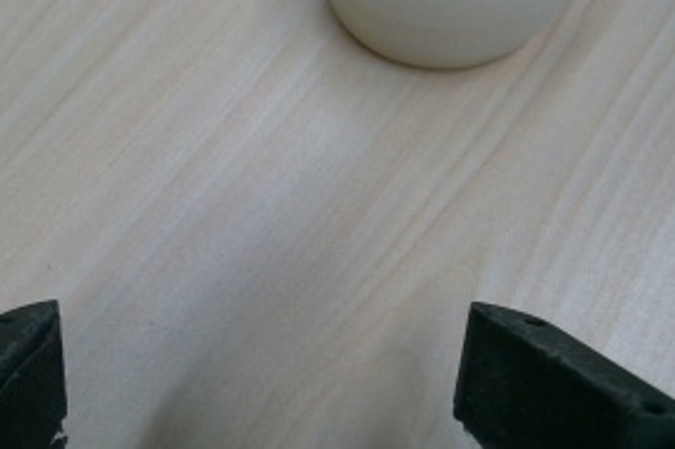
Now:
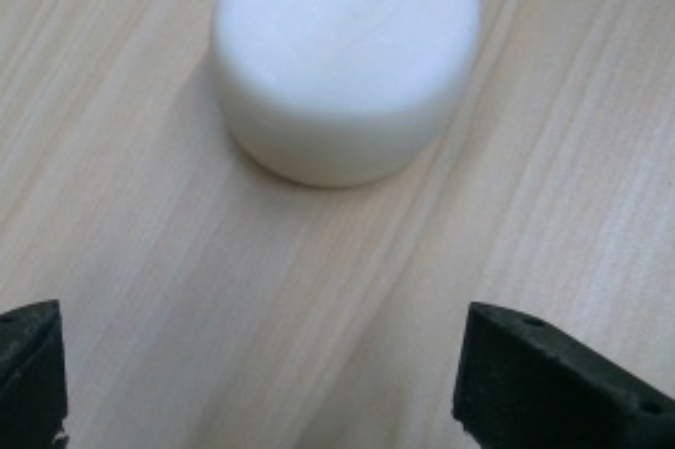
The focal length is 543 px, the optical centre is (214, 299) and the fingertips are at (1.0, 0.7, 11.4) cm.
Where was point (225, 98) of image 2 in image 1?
out of view
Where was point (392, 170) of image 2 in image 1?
[495, 55]
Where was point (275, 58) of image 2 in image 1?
out of view
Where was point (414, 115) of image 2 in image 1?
out of view
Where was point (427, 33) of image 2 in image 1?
out of view
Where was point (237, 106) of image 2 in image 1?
out of view
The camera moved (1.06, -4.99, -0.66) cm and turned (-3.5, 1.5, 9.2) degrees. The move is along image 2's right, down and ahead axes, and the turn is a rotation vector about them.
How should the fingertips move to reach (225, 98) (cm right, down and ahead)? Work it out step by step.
Match in image 1: out of view, so can't triangulate
Depth by eye ≈ 13.9 cm
Right of the camera = (x - centre x) × depth / focal length = (225 - 214) × 13.9 / 543 = 0.3 cm
Down from the camera = (y - centre y) × depth / focal length = (98 - 299) × 13.9 / 543 = -5.1 cm
From the fingertips = (right, down, depth) - fingertips = (0.3, -5.1, 13.9) - (1.0, 0.7, 11.4) = (-0.7, -5.8, 2.5) cm
If I closed now, would that point be between the fingertips? no
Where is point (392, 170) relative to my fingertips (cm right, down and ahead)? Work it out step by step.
Match in image 1: (495, 55)
Lens distortion: small
Without the rotation = (495, 55) rotated by (3.5, -1.5, -9.2) degrees = (440, -25)
Parallax in y = -25 - 170 = -195 px
Pixels from centre = -25 - 299 = -324 px
Depth = (focal length × move down - pixels from centre × move ahead) / parallax = (543 × (-4.99) - (-324) × (-0.66)) / (-195) = (-2709.57 - 213.84) / (-195) = -2923.41 / (-195) = 15.0 cm
Right of the camera = (x - centre x) × depth / focal length = (392 - 214) × 15.0 / 543 = 4.9 cm
Down from the camera = (y - centre y) × depth / focal length = (170 - 299) × 15.0 / 543 = -3.6 cm
From the fingertips = (right, down, depth) - fingertips = (4.9, -3.6, 15.0) - (1.0, 0.7, 11.4) = (3.9, -4.3, 3.6) cm
If I closed now, would that point be between the fingertips? no
